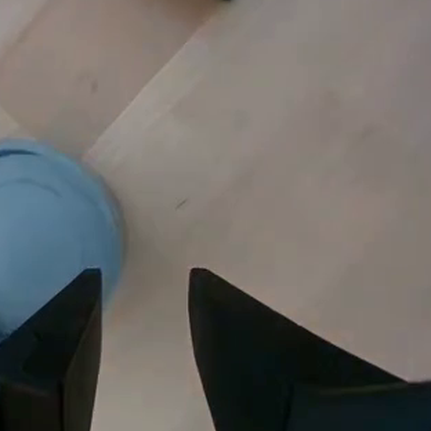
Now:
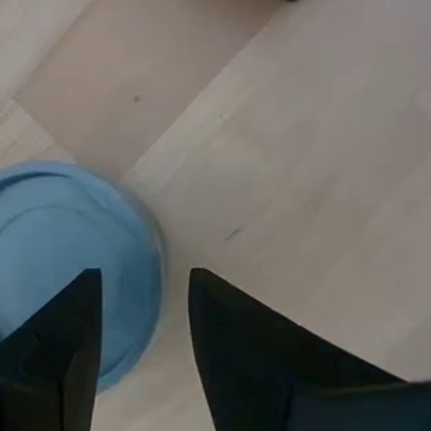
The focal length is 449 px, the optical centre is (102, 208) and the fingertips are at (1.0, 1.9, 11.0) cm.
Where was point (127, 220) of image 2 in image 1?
[89, 193]
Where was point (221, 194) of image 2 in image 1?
[170, 169]
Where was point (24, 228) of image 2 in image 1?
out of view
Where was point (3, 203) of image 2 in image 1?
out of view
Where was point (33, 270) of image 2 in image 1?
[6, 238]
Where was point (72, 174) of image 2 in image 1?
[40, 152]
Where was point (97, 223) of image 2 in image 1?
[62, 195]
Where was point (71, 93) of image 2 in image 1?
[33, 81]
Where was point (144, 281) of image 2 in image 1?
[104, 248]
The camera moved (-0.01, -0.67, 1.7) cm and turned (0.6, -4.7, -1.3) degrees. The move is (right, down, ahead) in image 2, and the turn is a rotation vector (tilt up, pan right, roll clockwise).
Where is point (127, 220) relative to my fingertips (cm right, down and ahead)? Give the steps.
In image 1: (89, 193)
Lens distortion: small
Without the rotation = (89, 193) rotated by (-0.6, 4.7, 1.3) degrees = (126, 198)
Parallax in y = 198 - 220 = -22 px
Pixels from centre = 198 - 208 = -10 px
Depth = (focal length · move down - pixels from centre · move ahead) / parallax = (449 · (-0.67) - (-10) · 1.7) / (-22) = (-300.83 - (-17)) / (-22) = -283.83 / (-22) = 12.9 cm
Right of the camera = (x - centre x) · depth / focal length = (127 - 102) · 12.9 / 449 = 0.7 cm
Down from the camera = (y - centre y) · depth / focal length = (220 - 208) · 12.9 / 449 = 0.3 cm
From the fingertips = (right, down, depth) - fingertips = (0.7, 0.3, 12.9) - (1.0, 1.9, 11.0) = (-0.3, -1.6, 1.9) cm
Between the fingers? no
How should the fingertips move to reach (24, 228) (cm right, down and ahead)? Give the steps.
In image 1: out of view, so can't triangulate
Depth by eye ≈ 13.5 cm
Right of the camera = (x - centre x) · depth / focal length = (24 - 102) · 13.5 / 449 = -2.3 cm
Down from the camera = (y - centre y) · depth / focal length = (228 - 208) · 13.5 / 449 = 0.6 cm
From the fingertips = (right, down, depth) - fingertips = (-2.3, 0.6, 13.5) - (1.0, 1.9, 11.0) = (-3.3, -1.3, 2.5) cm
Between the fingers? no
